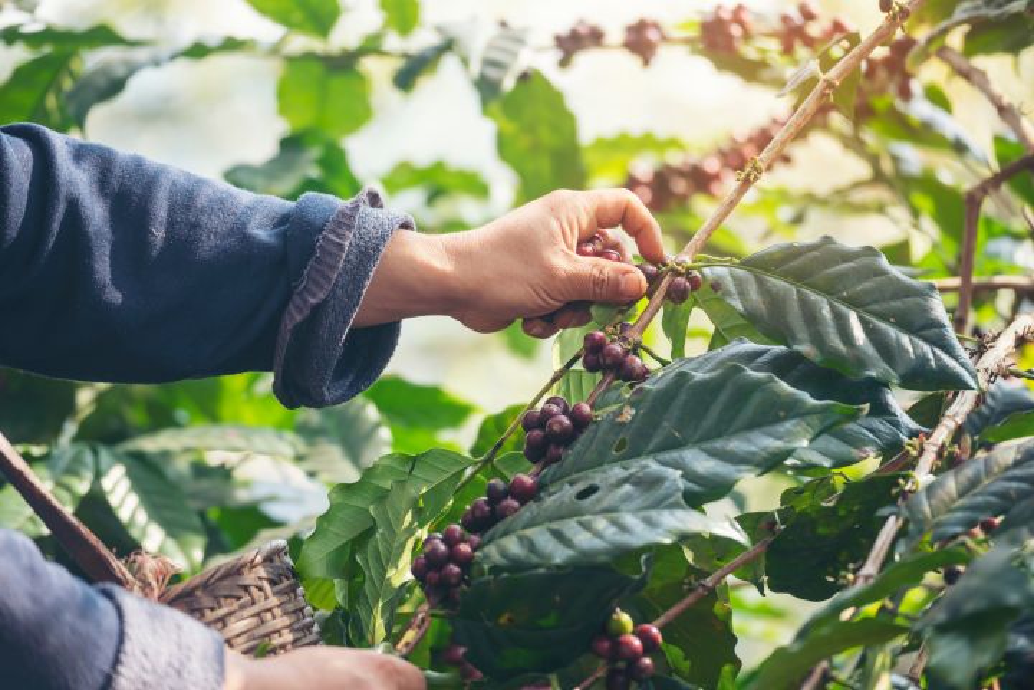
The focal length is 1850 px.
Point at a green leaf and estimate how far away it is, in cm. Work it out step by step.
Position in the image: (702, 429)
Edge pixels: (542, 475), (855, 408)
Span in pixels = √((855 − 542)² + (475 − 408)²) = 320 px
Physical span ≈ 17.0 cm
Depth = focal length × physical span / span in pixels = 1850 × 17.0 / 320 = 98.3 cm
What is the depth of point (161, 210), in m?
1.18
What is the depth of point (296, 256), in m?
1.16
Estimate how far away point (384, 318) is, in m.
1.22
